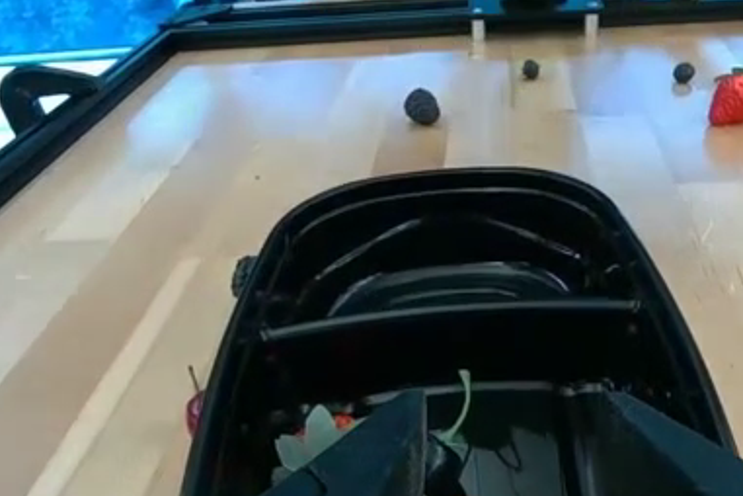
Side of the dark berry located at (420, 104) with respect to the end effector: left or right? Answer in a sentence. In this image, the dark berry located at (420, 104) sits on the gripper's left.
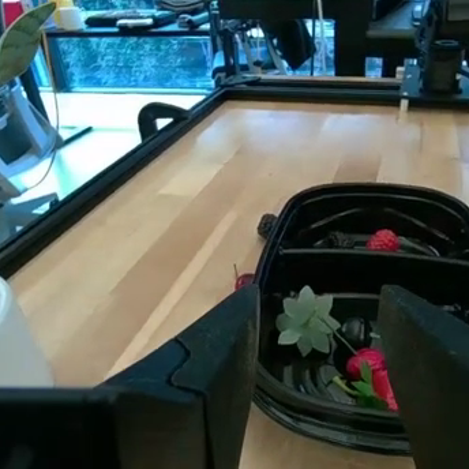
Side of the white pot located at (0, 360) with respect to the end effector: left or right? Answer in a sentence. In this image, the white pot located at (0, 360) sits on the gripper's left.
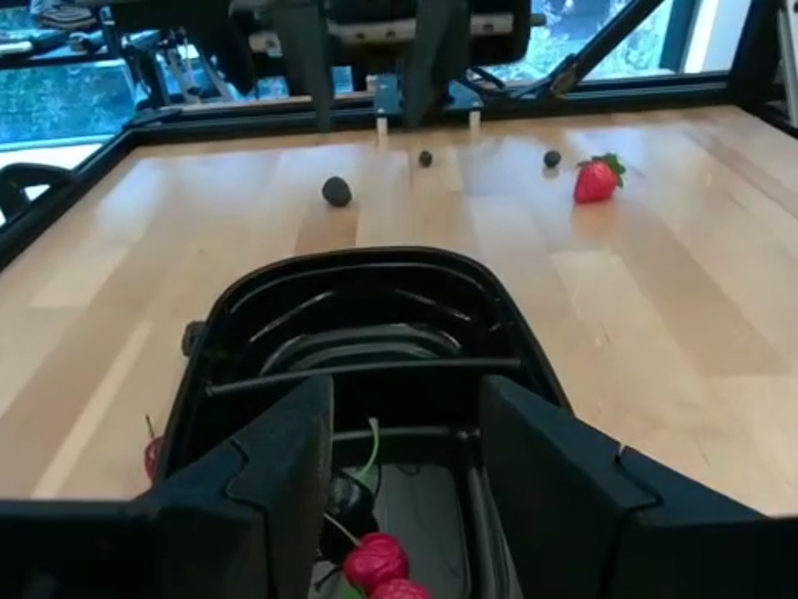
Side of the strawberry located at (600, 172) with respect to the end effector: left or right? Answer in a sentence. In this image, the strawberry located at (600, 172) sits on the gripper's right.
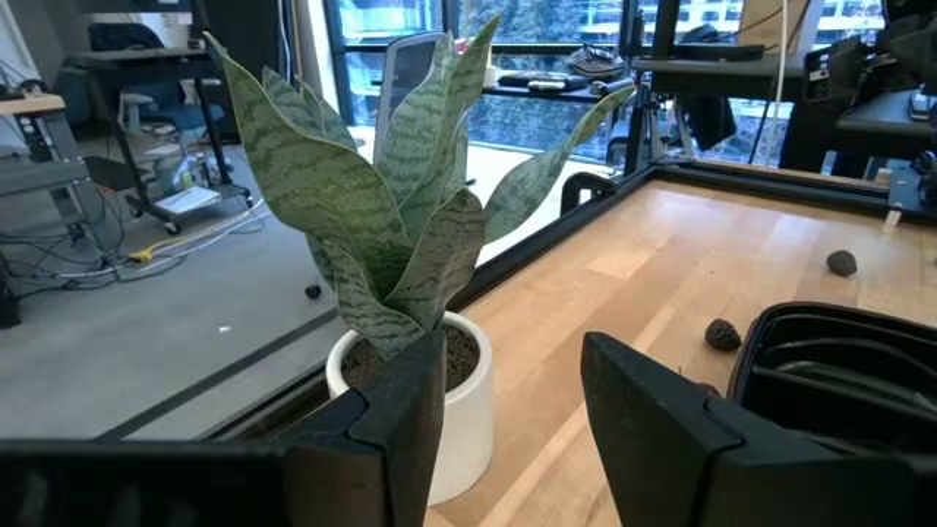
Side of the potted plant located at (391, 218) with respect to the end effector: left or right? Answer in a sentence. In this image, the potted plant located at (391, 218) sits on the gripper's left.
